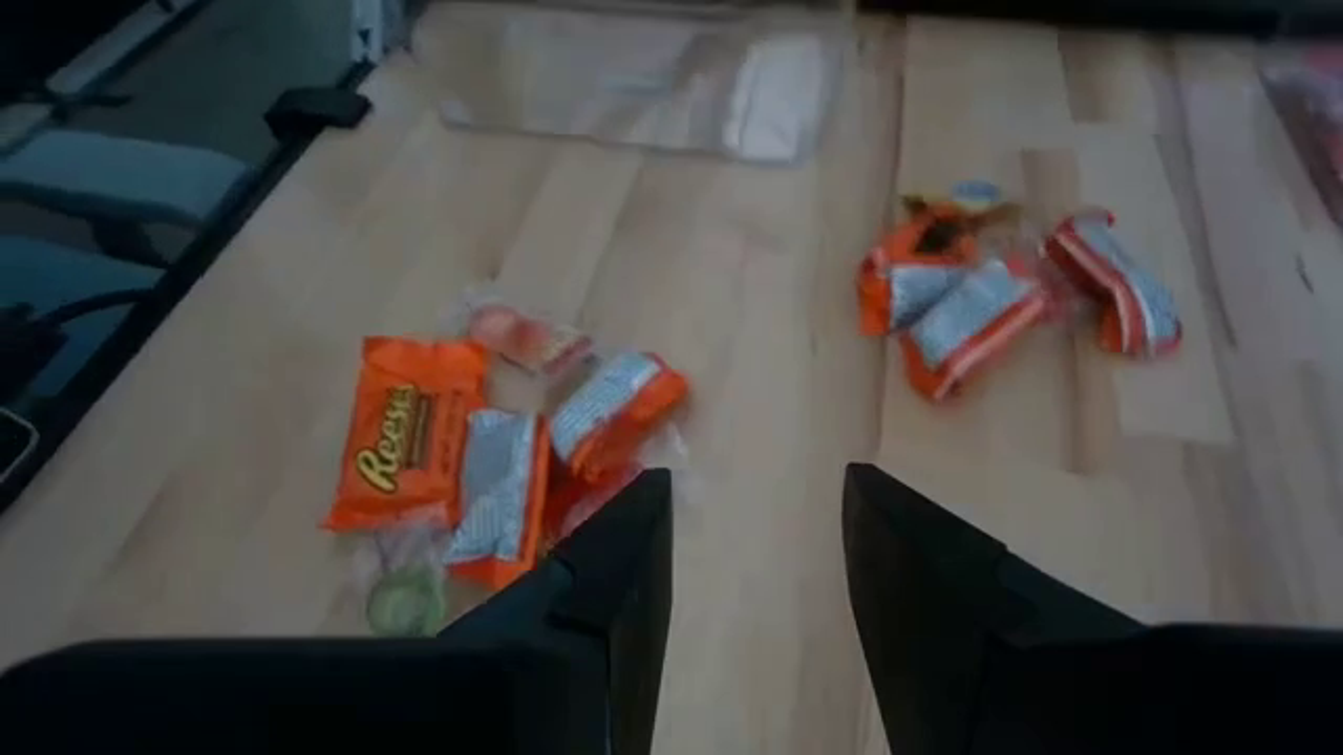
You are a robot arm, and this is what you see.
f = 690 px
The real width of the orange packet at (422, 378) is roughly 45 mm.
